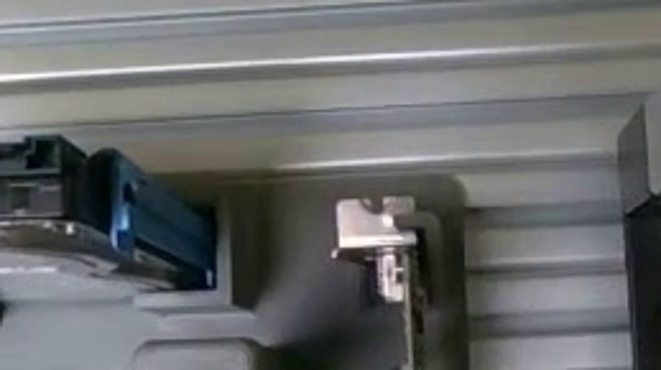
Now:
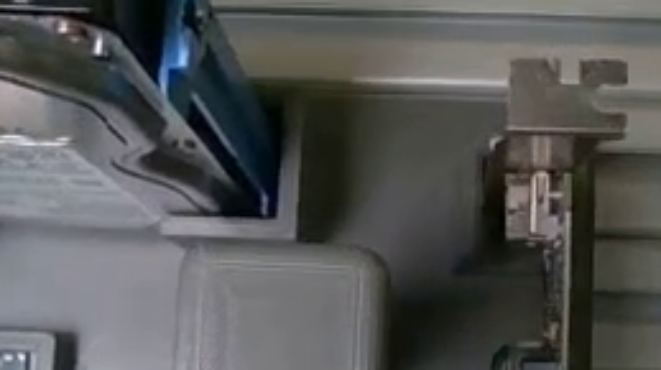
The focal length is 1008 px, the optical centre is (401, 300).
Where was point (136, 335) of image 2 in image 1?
out of view
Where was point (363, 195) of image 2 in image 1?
[288, 257]
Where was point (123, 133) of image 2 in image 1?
[94, 263]
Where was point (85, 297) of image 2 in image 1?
[84, 352]
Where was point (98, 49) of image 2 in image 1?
[70, 230]
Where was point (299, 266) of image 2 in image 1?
[203, 356]
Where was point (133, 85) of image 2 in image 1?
[96, 241]
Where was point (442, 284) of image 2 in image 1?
[353, 320]
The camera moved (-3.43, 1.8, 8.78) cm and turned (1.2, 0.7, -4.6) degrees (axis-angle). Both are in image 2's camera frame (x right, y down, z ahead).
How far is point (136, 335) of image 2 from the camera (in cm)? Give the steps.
Same point in image 1: out of view, so can't triangulate
Depth by eye ≈ 27.7 cm
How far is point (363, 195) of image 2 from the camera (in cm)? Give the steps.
Same point in image 1: (288, 257)
Lens distortion: small
With the camera's turn undone = (288, 257) rotated by (-1.2, -0.7, 4.6) degrees = (279, 269)
Parallax in x = 279 - 363 = -84 px
Pixels from centre = 279 - 401 = -122 px
Depth = (focal length * move right - pixels from centre * move ahead) / parallax = (1008 * (-3.43) - (-122) * 8.78) / (-84) = (-3457.44 - (-1071.16)) / (-84) = -2386.28 / (-84) = 28.4 cm
